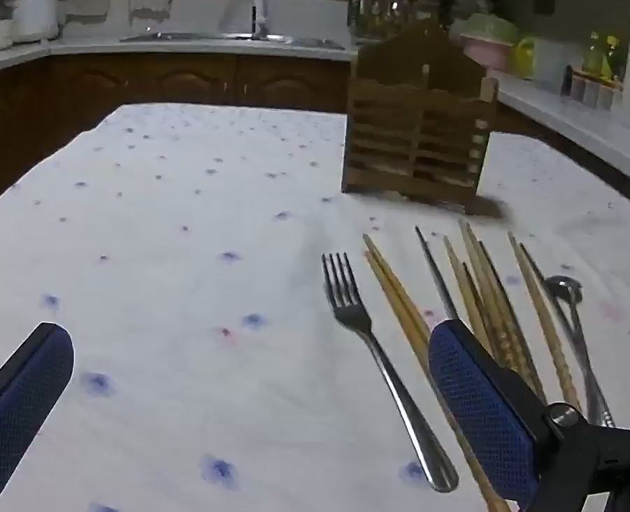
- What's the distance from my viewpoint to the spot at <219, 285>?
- ~278 mm
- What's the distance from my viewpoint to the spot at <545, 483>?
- ~56 mm
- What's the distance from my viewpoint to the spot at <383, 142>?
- ~408 mm
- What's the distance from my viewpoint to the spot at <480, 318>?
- ~277 mm
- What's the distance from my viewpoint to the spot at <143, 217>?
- ~338 mm
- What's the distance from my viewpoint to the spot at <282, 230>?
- ~353 mm
